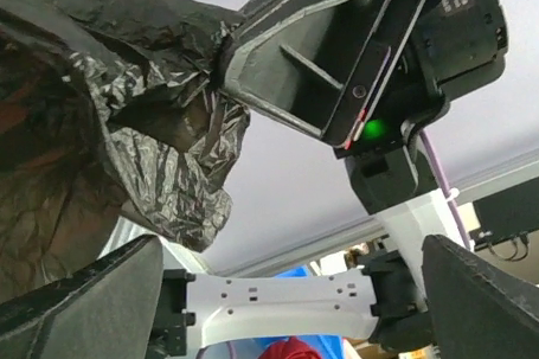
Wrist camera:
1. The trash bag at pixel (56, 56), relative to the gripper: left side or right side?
It's left for the trash bag at pixel (56, 56).
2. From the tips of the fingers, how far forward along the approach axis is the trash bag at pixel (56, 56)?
1.6 centimeters forward.
